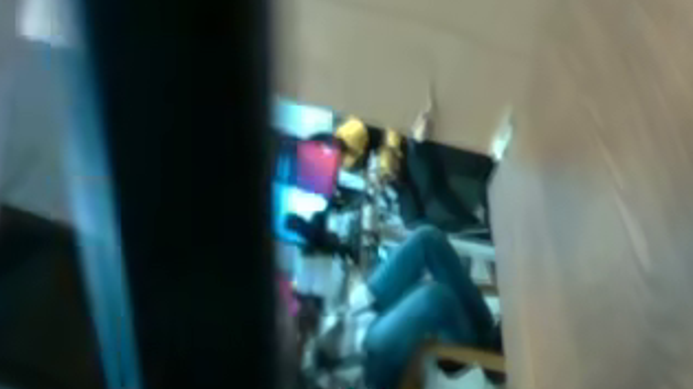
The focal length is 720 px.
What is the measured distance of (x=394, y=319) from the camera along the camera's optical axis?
2.25m

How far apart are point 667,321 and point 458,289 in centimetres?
186.7

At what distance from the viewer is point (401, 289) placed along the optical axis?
7.668ft

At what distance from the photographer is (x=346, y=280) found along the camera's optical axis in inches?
110.83

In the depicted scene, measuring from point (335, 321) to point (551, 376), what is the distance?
189.8 centimetres

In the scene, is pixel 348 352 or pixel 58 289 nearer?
pixel 58 289

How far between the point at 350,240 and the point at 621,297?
248.3 centimetres

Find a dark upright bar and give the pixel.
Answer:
[177, 154]

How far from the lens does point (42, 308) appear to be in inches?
12.95

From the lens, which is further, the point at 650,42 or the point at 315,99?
the point at 315,99

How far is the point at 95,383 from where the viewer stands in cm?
32.7

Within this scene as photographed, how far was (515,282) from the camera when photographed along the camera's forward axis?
0.72m

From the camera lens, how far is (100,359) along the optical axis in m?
0.33

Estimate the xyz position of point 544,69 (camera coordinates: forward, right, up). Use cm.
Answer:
(81.1, 23.2, 14.6)

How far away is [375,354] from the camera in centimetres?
221.2

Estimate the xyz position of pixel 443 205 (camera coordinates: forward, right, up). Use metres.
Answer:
(3.313, 0.462, -0.053)

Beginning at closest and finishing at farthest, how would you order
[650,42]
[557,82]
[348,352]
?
1. [650,42]
2. [557,82]
3. [348,352]

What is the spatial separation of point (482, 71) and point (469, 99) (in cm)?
4.4
